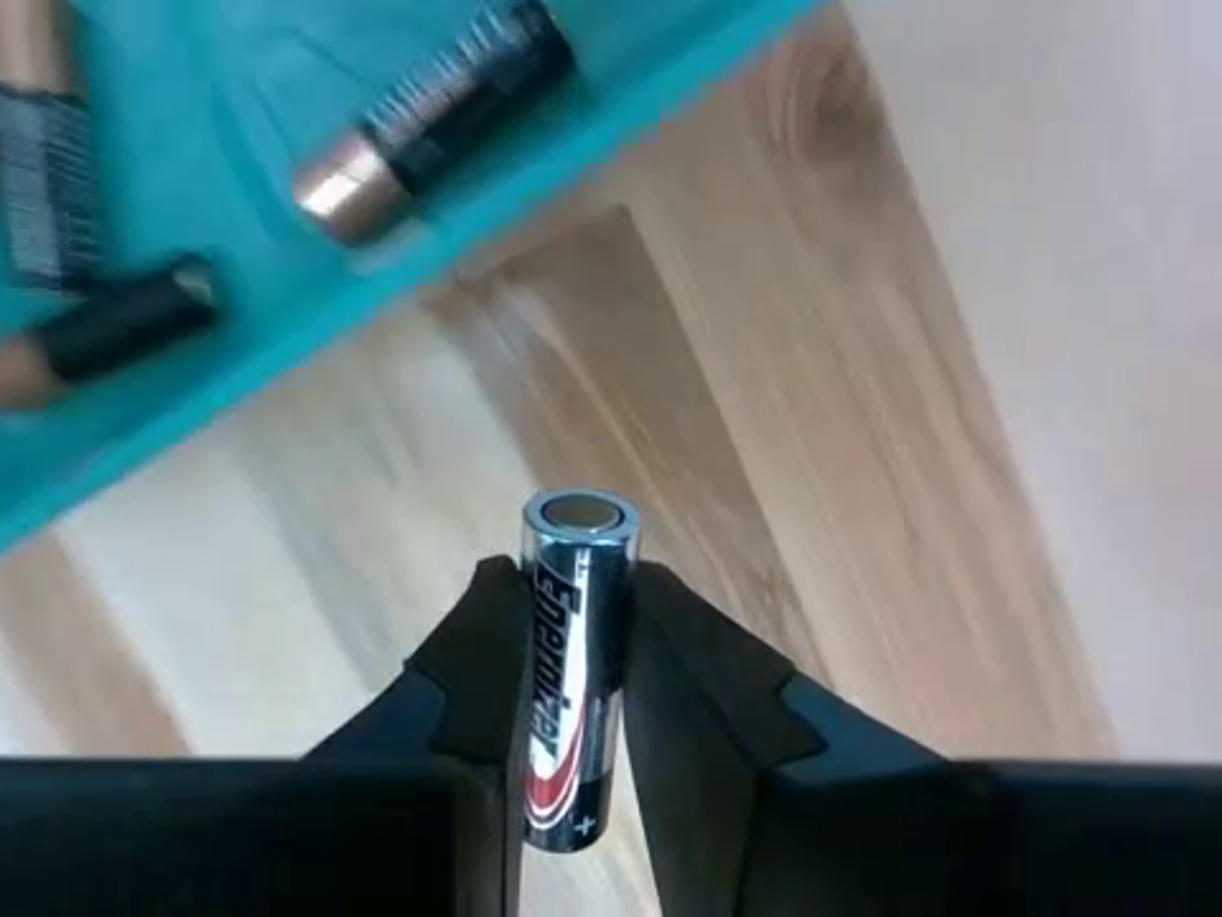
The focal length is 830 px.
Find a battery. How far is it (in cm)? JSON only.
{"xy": [576, 668], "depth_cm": 9.5}
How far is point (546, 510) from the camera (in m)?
0.098
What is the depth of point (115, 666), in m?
0.174
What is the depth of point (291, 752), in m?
0.173
